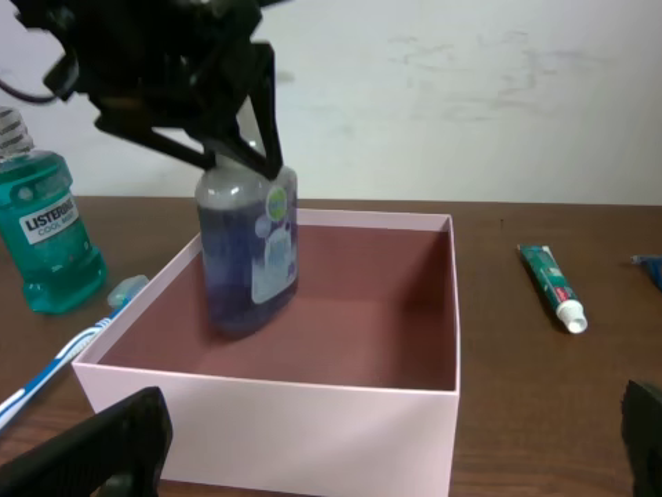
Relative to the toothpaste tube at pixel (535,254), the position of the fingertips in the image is lower.
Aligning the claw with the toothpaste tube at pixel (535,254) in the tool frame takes 6 in to the right and 5 in down.
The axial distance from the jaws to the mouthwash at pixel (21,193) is 11 in.
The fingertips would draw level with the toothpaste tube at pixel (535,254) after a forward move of 14 in.
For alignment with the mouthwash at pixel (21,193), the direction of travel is left.
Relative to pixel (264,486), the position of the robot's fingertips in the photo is higher.
